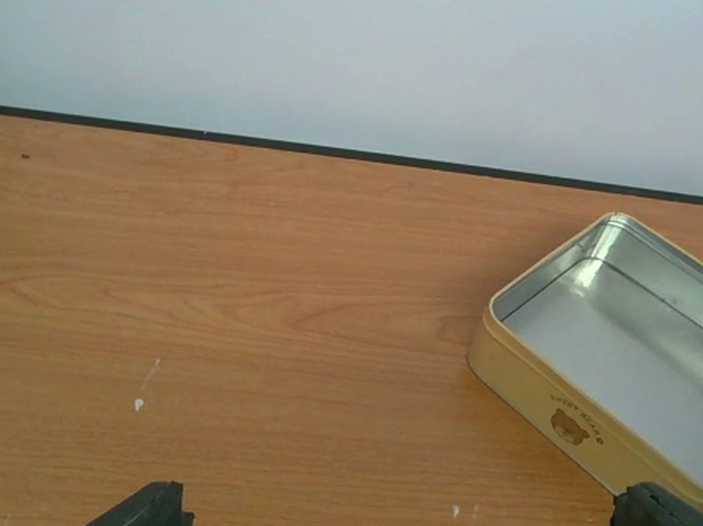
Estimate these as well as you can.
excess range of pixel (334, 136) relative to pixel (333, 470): 26 centimetres
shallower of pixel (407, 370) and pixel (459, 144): pixel (407, 370)
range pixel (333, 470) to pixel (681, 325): 31 centimetres
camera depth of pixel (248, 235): 51 centimetres
